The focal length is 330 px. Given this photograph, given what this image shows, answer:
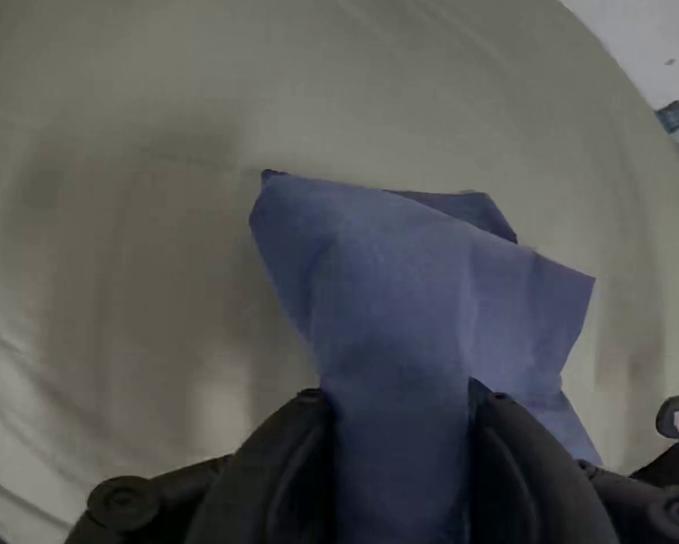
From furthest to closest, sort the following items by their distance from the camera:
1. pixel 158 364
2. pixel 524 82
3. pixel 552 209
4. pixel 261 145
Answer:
pixel 524 82
pixel 552 209
pixel 261 145
pixel 158 364

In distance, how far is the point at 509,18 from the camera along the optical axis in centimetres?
33.8

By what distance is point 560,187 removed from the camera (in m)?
0.271

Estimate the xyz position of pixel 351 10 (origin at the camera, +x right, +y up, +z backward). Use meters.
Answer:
(-0.001, 0.221, -0.219)

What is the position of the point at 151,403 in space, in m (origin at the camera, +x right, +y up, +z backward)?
(-0.089, -0.060, -0.131)

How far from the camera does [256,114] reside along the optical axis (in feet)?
0.578

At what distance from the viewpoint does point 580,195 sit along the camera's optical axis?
0.285 meters

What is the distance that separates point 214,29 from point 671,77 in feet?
4.947

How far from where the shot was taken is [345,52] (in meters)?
0.207

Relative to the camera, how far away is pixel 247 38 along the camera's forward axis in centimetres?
18.2

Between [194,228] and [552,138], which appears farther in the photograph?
[552,138]

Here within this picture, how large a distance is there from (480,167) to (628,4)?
1088mm

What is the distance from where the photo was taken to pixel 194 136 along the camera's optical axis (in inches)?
6.34

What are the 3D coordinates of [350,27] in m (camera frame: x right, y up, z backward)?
(0.000, 0.195, -0.215)

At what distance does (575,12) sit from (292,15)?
1056mm

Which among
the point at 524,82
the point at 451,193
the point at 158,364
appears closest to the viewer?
the point at 158,364

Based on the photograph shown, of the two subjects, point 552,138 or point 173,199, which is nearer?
point 173,199

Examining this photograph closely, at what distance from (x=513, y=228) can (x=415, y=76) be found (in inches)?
5.83

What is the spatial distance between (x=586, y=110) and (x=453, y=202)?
1.246 feet

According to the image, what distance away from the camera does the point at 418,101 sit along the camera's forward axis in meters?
0.222

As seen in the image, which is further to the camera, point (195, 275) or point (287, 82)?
point (287, 82)

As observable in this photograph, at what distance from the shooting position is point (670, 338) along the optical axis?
1.121 feet

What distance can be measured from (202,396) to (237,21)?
234 millimetres
